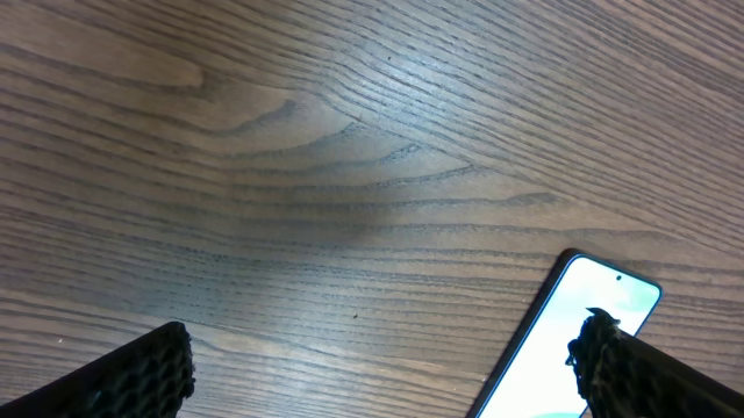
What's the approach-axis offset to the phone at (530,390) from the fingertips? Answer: around 0.095 m
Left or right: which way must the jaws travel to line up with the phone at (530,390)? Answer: right
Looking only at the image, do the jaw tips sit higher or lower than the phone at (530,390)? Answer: higher
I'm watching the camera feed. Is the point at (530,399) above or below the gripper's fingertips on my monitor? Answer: below
